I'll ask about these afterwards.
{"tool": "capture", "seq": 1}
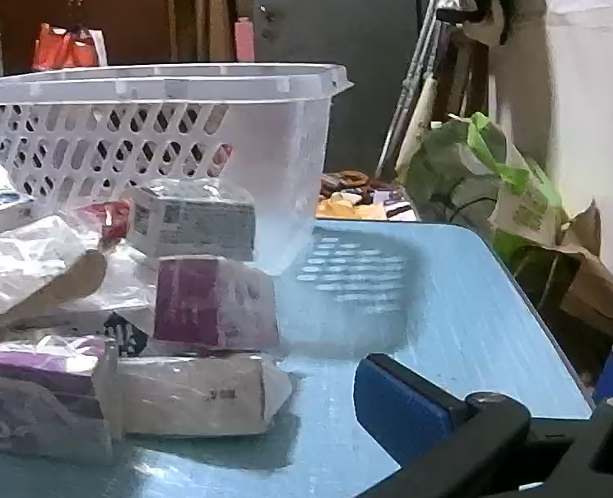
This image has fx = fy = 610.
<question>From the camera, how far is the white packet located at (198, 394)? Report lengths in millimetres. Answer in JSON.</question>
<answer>{"result_mm": 229}</answer>
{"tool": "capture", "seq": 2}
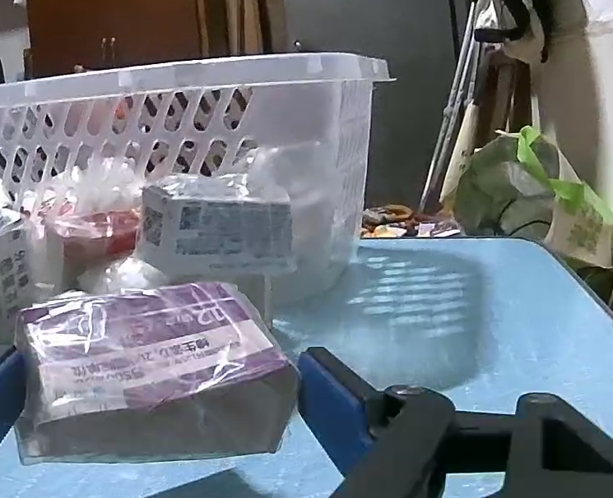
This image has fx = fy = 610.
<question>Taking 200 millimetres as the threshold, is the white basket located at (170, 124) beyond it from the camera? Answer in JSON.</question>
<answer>{"result": true}</answer>
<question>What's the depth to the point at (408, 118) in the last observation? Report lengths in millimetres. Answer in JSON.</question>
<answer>{"result_mm": 2811}</answer>
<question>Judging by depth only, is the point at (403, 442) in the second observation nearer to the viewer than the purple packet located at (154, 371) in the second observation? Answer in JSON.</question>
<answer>{"result": true}</answer>
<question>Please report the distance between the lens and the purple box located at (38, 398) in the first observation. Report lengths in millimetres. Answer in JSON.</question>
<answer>{"result_mm": 198}</answer>
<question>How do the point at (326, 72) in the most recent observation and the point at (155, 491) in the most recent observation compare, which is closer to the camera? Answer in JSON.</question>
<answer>{"result": "point at (155, 491) in the most recent observation"}</answer>
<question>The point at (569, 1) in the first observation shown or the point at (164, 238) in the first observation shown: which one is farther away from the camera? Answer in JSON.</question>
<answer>{"result": "point at (569, 1) in the first observation shown"}</answer>
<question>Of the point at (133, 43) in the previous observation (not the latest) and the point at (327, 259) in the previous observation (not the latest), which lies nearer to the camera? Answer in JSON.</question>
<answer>{"result": "point at (327, 259) in the previous observation (not the latest)"}</answer>
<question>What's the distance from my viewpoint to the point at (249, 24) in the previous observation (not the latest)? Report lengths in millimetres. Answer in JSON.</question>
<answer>{"result_mm": 2777}</answer>
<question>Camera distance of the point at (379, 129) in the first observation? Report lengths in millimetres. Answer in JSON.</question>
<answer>{"result_mm": 2907}</answer>
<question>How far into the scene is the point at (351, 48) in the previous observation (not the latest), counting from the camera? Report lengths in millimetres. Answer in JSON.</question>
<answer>{"result_mm": 2803}</answer>
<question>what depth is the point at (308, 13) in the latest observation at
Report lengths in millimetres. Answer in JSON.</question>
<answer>{"result_mm": 2704}</answer>
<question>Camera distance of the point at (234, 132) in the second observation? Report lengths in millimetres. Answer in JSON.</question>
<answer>{"result_mm": 298}</answer>
